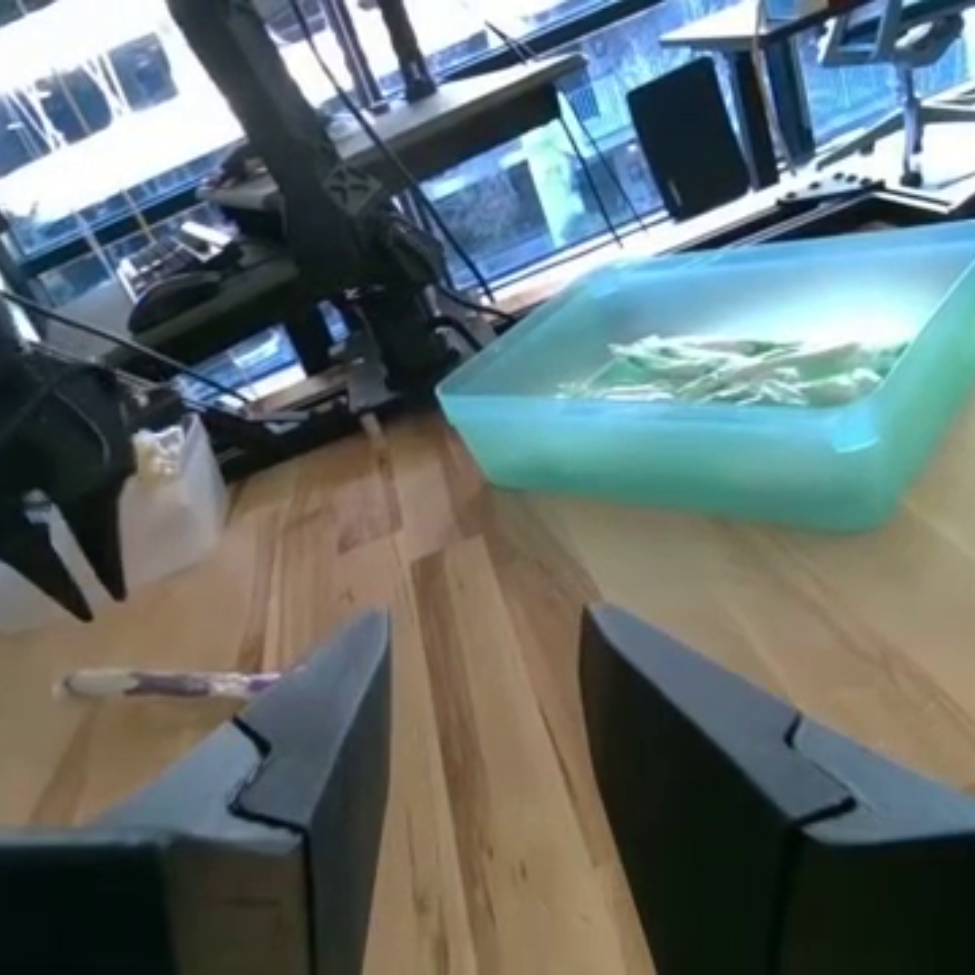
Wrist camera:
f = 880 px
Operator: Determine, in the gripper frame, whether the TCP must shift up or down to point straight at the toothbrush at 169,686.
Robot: You'd move down.
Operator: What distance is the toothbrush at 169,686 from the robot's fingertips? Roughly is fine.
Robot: I estimate 40 cm.
